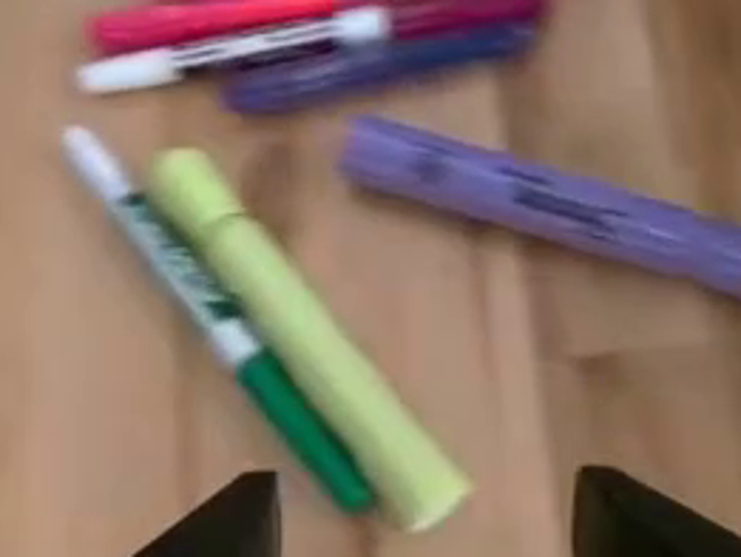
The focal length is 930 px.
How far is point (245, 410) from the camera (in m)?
0.24
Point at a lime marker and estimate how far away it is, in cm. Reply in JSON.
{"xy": [308, 339], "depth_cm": 22.6}
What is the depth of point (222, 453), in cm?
23.6
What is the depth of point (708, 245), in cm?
22.1
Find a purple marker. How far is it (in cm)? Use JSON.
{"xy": [577, 206], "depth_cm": 23.0}
